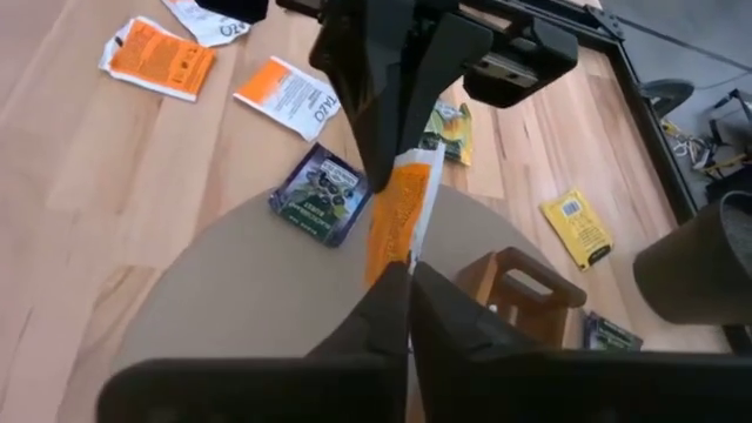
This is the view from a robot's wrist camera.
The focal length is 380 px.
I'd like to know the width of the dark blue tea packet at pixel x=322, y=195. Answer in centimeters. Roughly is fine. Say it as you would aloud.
Six centimetres.
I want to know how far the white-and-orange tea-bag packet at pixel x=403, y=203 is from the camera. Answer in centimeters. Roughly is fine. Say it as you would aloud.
Fourteen centimetres.
